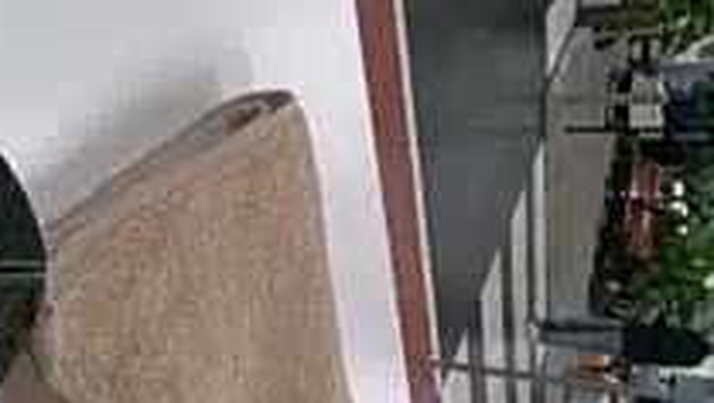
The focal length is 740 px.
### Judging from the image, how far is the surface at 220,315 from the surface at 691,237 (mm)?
8977 mm

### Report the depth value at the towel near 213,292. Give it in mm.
286 mm

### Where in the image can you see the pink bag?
The camera can't see the pink bag from here.

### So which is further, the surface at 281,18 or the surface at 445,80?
the surface at 445,80

